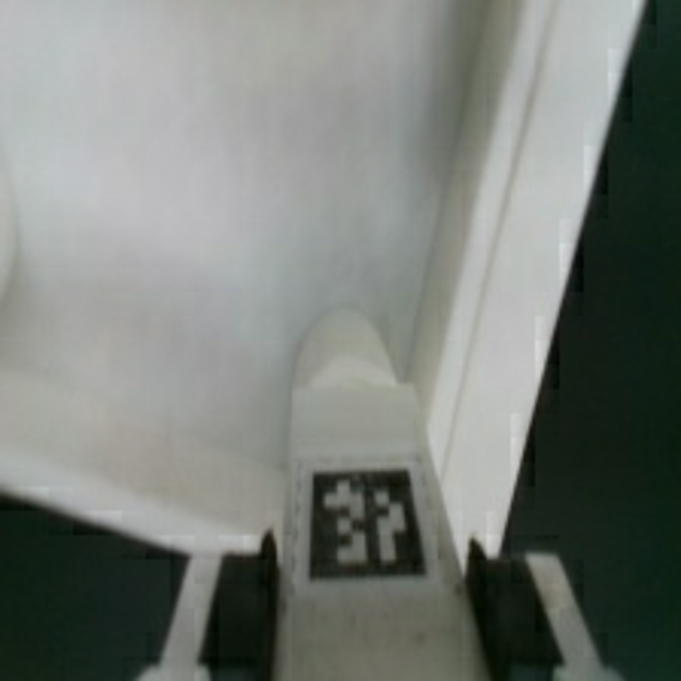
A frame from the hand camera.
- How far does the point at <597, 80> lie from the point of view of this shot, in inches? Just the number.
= 4.8
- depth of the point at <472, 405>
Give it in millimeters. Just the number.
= 135
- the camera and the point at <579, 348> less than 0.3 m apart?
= yes
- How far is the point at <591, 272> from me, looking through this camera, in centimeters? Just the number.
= 16.1
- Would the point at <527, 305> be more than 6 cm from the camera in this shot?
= yes
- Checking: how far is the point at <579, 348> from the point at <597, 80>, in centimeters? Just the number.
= 6.1
